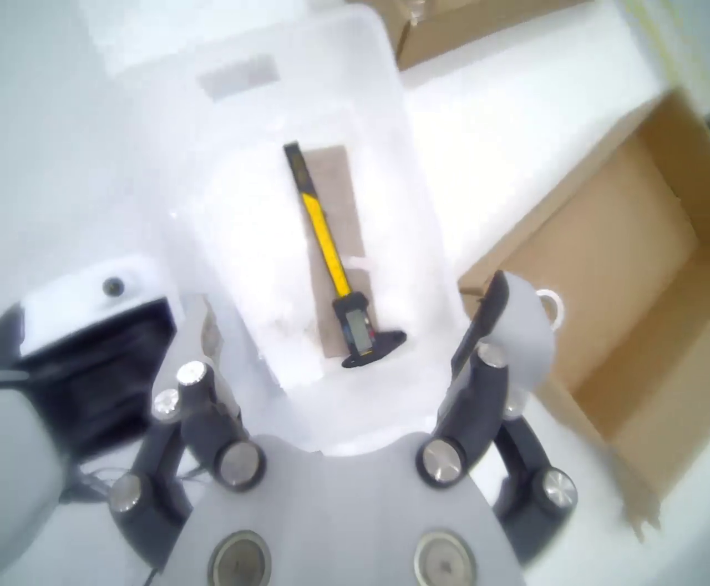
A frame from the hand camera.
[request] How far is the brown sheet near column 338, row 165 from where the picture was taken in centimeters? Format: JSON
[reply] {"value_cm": 28}
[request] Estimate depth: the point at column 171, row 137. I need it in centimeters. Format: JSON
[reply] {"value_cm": 27}
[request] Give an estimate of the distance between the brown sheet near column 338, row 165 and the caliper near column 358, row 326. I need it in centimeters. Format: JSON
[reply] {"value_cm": 17}
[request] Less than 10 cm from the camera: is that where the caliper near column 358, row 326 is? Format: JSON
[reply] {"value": false}
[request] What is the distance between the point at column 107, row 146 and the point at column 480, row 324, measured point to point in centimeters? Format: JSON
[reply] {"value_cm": 105}
